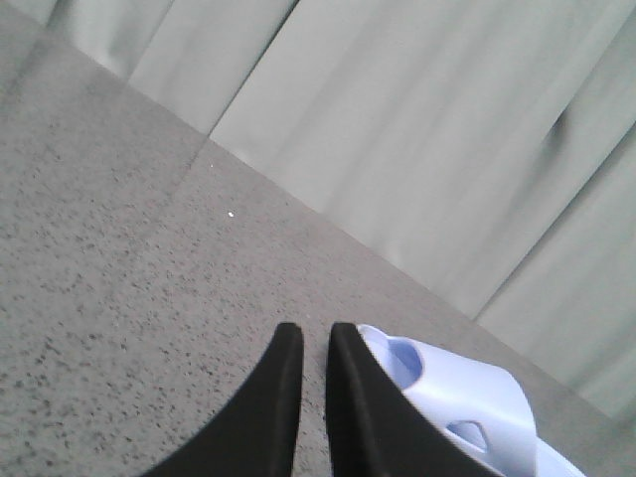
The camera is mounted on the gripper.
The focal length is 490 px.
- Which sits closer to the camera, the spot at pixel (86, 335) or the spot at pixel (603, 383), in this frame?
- The spot at pixel (86, 335)
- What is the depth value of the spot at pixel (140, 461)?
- Roughly 19.0 centimetres
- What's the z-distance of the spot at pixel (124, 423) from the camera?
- Roughly 20.0 centimetres
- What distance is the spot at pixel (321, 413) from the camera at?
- Roughly 28.9 centimetres
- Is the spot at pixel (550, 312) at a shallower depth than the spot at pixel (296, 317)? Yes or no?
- No
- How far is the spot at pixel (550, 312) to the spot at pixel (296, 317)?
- Roughly 45.9 centimetres
